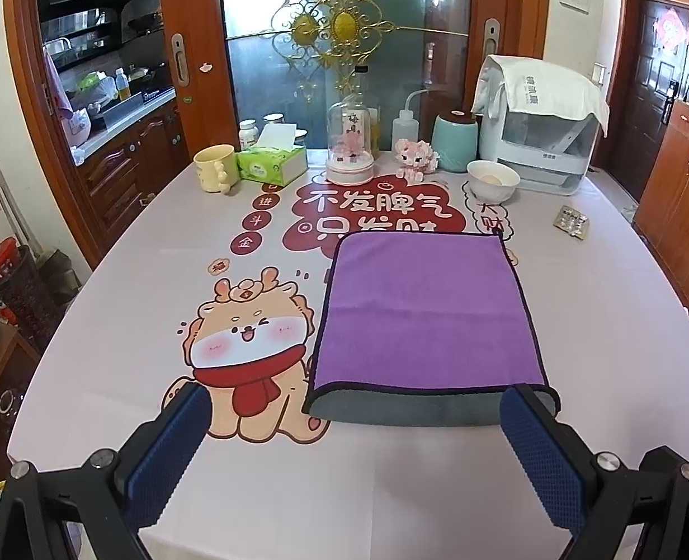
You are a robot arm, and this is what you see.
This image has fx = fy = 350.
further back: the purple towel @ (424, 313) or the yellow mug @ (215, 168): yellow mug
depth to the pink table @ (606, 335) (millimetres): 412
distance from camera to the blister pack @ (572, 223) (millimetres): 611
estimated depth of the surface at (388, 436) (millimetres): 340
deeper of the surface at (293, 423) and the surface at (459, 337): surface at (459, 337)
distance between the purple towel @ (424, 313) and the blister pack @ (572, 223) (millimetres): 440
